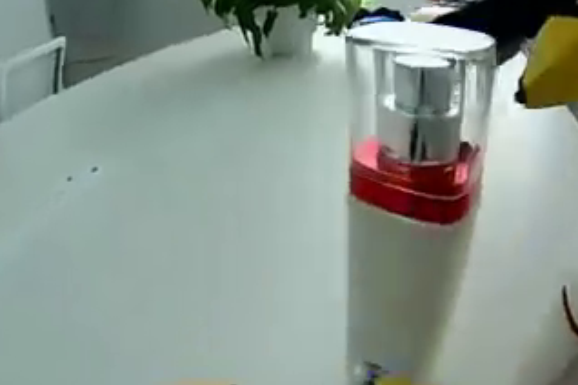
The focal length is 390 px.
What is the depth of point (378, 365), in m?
0.14
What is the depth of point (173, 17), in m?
2.46
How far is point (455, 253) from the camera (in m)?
0.11
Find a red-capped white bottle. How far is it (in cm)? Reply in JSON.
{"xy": [422, 75], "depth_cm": 9.0}
